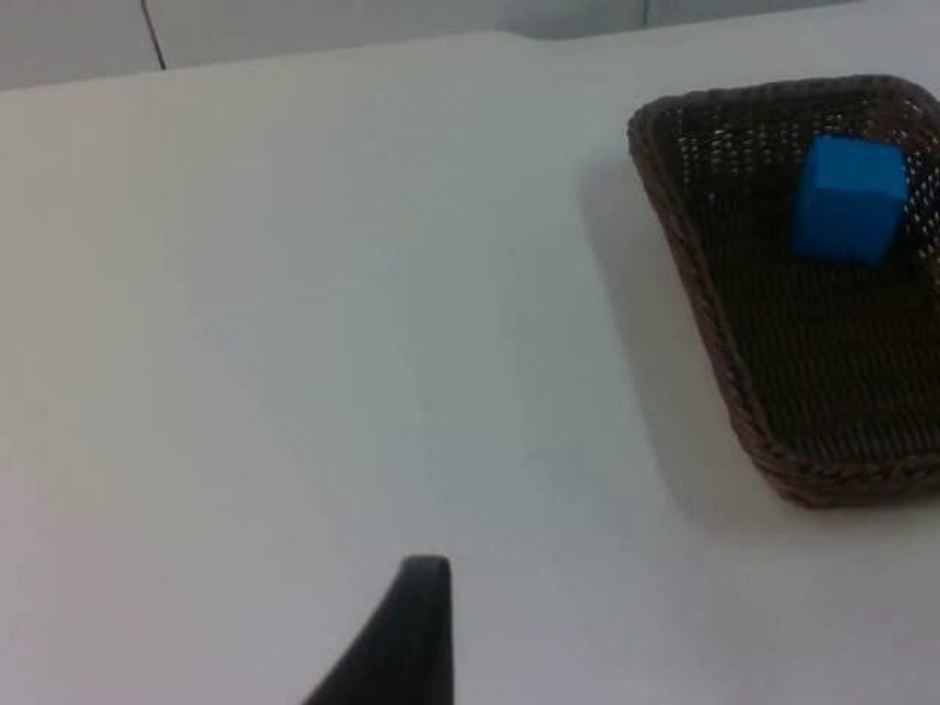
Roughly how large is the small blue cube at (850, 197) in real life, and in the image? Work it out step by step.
Real span ≈ 6.9 cm
Edge pixels: (841, 259), (859, 140)
Span in the image = √((859 - 841)² + (259 - 140)²) = 120 px
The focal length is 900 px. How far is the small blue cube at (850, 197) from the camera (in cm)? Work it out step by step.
Depth = focal length · real span / span in the image = 900 · 6.9 / 120 = 51.8 cm
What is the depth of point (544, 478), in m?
0.462
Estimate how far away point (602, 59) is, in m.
0.719
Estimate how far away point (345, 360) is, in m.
0.515
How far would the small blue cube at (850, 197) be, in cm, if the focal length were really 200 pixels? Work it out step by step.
Depth = focal length · real span / span in the image = 200 · 6.9 / 120 = 11.5 cm
